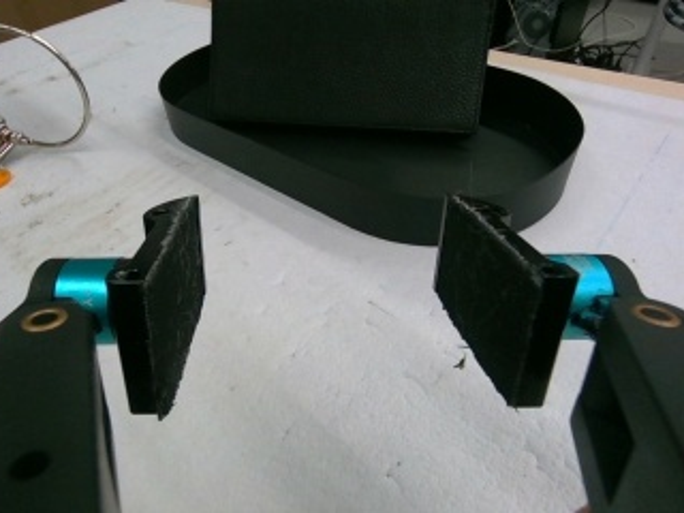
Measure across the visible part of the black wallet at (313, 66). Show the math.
Physical size ≈ 18.1 cm
Edge pixels: (212, 66), (486, 66)
Size in pixels = 486 − 212 = 274 px
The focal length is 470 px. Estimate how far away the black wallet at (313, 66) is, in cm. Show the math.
Distance from the camera = focal length × physical size / size in pixels = 470 × 18.1 / 274 = 31.0 cm
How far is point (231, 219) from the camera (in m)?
0.263
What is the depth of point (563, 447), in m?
0.153
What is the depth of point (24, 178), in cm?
32.3
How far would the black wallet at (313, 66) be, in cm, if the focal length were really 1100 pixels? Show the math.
Distance from the camera = focal length × physical size / size in pixels = 1100 × 18.1 / 274 = 72.7 cm
